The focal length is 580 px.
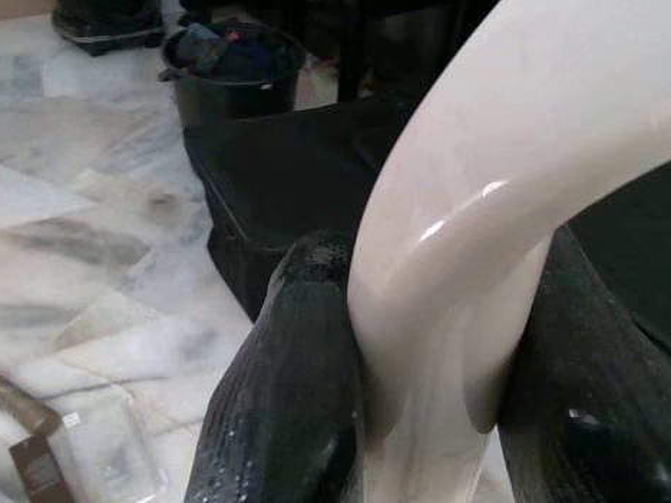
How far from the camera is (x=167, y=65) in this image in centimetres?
109.0

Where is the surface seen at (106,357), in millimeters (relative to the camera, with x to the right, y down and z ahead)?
(-357, 166, 904)

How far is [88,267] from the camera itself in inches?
40.84

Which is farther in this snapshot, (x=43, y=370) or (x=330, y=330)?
(x=43, y=370)

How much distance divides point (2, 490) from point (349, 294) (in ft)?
2.809

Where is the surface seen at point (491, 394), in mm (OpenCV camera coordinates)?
(20, 18, 73)

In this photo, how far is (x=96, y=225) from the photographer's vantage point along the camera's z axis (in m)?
1.117

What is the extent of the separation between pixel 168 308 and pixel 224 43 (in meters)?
0.520

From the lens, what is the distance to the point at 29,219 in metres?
1.116

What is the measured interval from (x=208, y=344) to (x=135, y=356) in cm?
11.3

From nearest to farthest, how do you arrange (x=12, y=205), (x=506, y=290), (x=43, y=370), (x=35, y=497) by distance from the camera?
(x=506, y=290) < (x=35, y=497) < (x=43, y=370) < (x=12, y=205)

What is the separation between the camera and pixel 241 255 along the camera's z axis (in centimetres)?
84.7

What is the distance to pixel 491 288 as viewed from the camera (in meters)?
0.059

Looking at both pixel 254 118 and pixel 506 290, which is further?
pixel 254 118

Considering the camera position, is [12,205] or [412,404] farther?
[12,205]

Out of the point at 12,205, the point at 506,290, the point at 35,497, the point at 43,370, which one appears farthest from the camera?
the point at 12,205

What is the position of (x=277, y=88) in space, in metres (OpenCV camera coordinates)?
(-0.107, -0.303, 1.073)

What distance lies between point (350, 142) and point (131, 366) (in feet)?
1.636

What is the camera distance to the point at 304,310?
68 millimetres

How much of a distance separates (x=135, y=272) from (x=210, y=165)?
0.285 m

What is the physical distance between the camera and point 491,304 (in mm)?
60

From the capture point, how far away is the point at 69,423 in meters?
0.822

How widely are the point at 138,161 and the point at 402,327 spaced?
1311 millimetres
